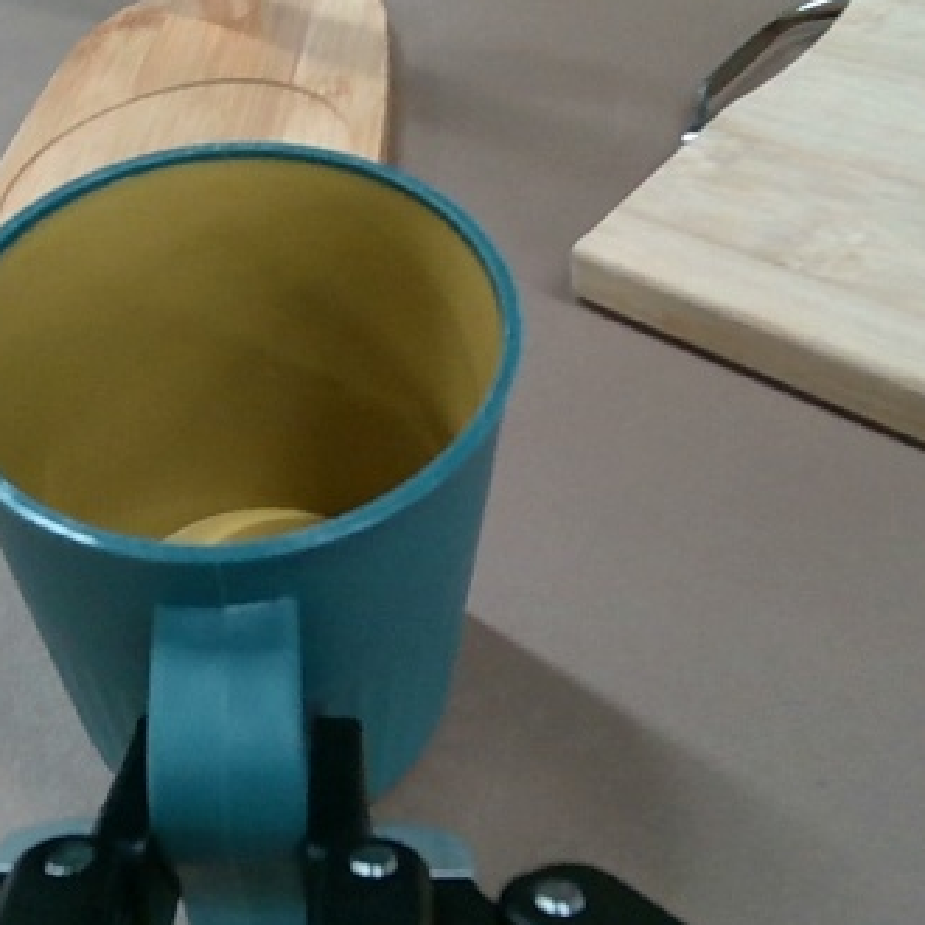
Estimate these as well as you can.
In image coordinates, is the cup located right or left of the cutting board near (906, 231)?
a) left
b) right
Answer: a
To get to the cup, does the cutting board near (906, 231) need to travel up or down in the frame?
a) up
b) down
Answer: b
